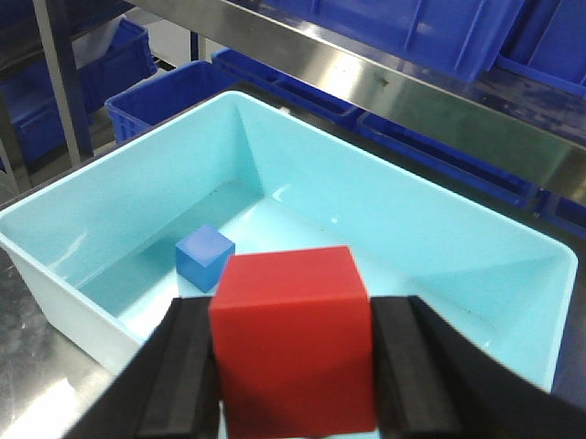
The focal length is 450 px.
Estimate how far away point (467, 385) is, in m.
0.071
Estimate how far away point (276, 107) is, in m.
0.595
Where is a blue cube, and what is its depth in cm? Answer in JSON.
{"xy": [202, 256], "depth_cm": 35.9}
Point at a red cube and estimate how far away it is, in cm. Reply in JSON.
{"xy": [295, 342], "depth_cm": 9.6}
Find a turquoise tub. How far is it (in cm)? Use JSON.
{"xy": [55, 251], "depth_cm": 32.2}
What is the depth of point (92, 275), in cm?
36.4
